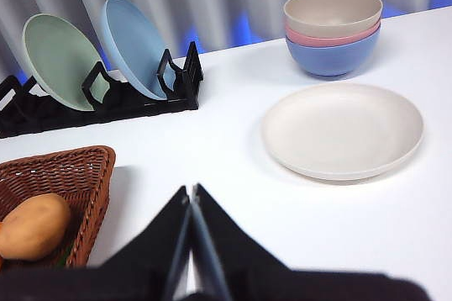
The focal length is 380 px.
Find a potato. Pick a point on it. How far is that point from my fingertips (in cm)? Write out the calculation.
Where the fingertips would meet: pixel (194, 213), depth ≈ 12.3 cm
Potato: pixel (32, 230), depth ≈ 40.7 cm
Forward = object depth - fingertip depth = 40.7 - 12.3 = 28.4 cm
Right of the fingertips ≈ -17.1 cm
Down from the fingertips ≈ 8.6 cm
Straight-line distance = √(forward² + right² + down²) = √(28.4² + (-17.1)² + 8.6²) = 34.2 cm
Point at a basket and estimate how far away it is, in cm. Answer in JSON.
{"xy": [77, 174], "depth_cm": 51.7}
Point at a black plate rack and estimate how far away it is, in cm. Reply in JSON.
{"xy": [30, 113], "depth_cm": 72.3}
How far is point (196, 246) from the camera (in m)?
0.111
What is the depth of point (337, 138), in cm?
50.9
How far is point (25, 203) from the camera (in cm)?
43.2
